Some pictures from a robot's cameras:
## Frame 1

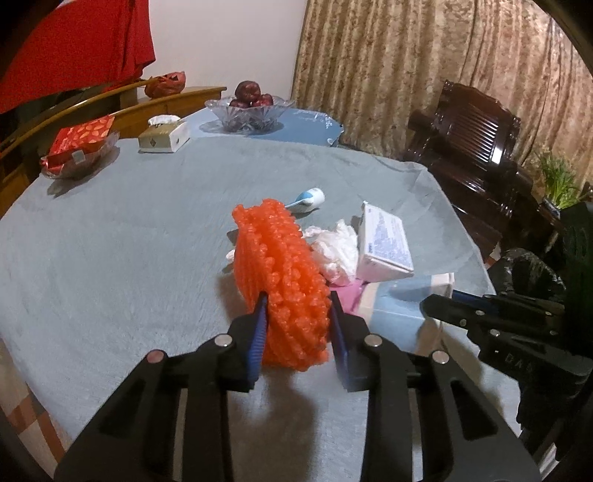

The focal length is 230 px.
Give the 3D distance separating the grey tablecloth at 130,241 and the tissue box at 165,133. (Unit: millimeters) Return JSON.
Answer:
{"answer_mm": 319}
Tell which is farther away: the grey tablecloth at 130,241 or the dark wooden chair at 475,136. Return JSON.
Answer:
{"answer": "dark wooden chair"}
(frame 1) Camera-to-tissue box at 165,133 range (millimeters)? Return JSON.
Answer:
{"answer_mm": 419}
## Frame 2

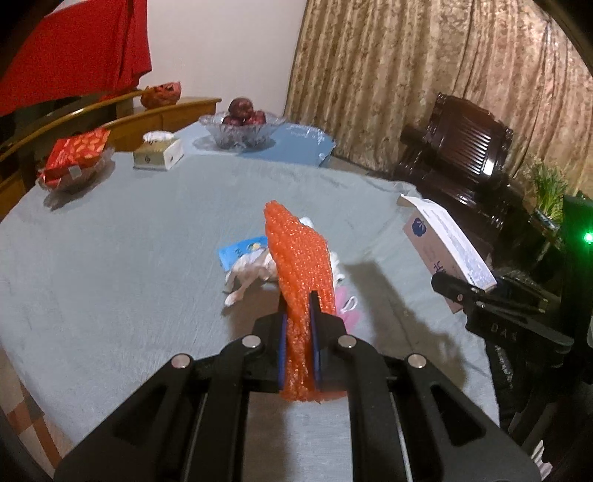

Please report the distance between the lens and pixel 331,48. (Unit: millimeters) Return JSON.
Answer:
{"answer_mm": 1643}
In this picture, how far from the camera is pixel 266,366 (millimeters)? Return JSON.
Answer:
{"answer_mm": 70}
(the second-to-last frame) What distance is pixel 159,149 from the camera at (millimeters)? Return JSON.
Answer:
{"answer_mm": 446}
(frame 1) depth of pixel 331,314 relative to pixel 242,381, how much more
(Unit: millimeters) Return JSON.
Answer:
{"answer_mm": 37}
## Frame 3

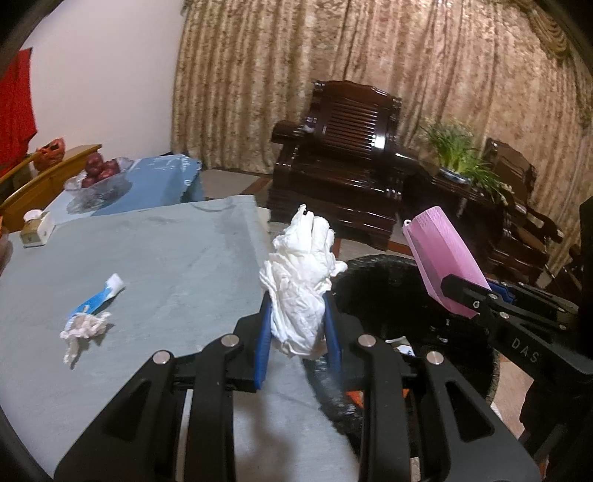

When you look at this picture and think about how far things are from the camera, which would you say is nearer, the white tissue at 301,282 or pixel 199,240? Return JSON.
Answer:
{"answer": "white tissue at 301,282"}
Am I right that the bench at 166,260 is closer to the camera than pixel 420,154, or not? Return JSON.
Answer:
{"answer": true}
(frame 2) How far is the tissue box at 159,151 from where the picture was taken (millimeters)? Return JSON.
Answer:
{"answer_mm": 436}
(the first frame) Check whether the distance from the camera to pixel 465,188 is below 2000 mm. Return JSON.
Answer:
{"answer": true}
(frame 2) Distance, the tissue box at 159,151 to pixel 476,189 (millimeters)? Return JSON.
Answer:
{"answer_mm": 1910}
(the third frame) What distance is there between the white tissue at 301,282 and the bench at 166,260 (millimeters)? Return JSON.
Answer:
{"answer_mm": 338}
